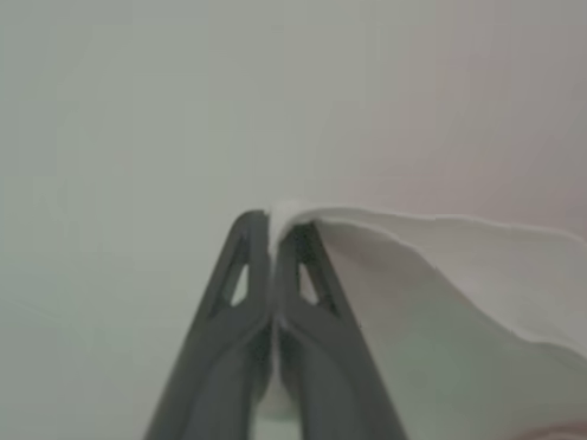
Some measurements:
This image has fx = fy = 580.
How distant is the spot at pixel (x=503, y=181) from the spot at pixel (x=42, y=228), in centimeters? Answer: They're about 23.8 centimeters apart.
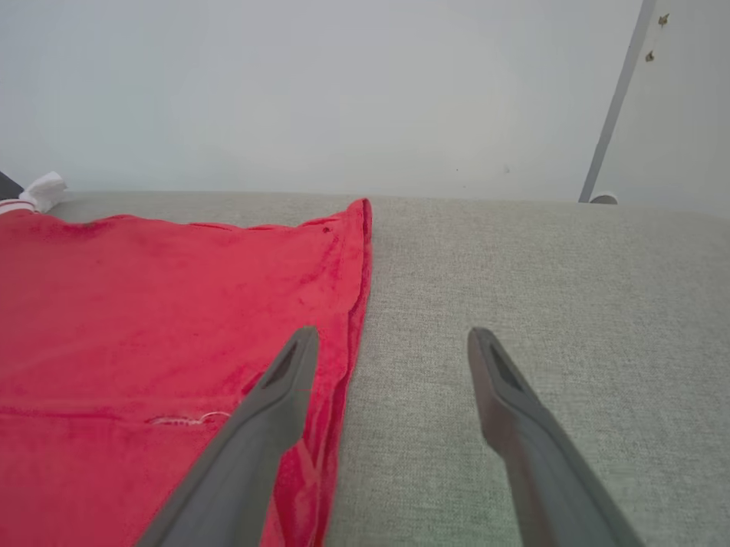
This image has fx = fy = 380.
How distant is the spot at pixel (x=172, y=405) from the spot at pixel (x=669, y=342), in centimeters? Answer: They're about 25.2 centimeters apart.
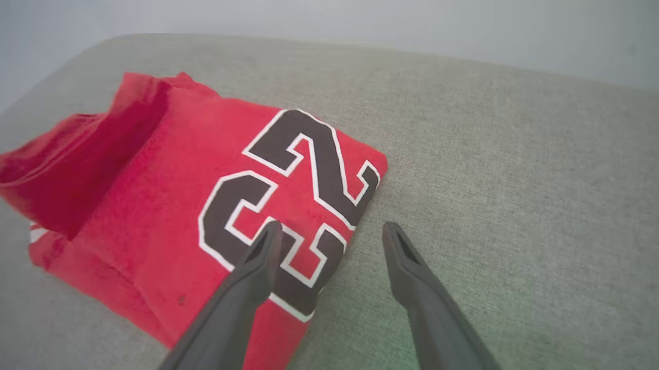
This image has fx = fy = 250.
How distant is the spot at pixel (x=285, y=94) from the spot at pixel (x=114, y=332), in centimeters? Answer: They're about 22.0 centimeters apart.
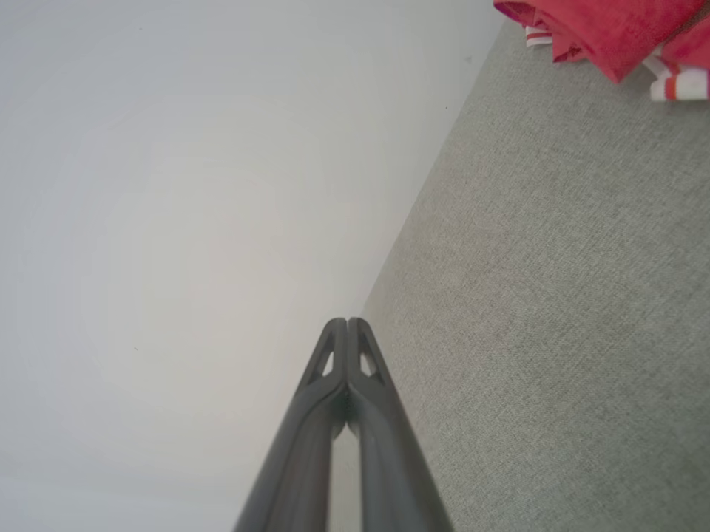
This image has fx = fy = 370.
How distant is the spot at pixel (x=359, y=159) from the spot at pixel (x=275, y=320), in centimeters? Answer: They're about 32.7 centimeters apart.
